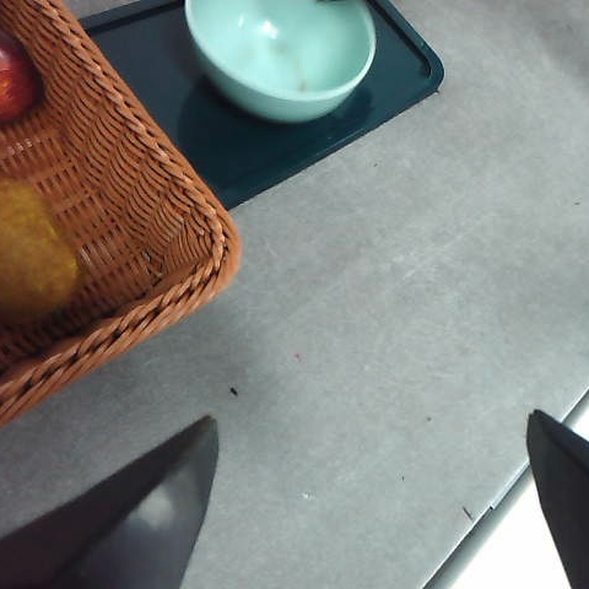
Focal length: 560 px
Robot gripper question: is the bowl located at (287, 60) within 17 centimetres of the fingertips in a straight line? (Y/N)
N
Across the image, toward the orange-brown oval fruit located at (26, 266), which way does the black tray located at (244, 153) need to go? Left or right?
left
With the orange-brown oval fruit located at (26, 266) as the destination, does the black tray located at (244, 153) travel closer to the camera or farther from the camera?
closer
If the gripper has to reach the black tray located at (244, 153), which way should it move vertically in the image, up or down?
up
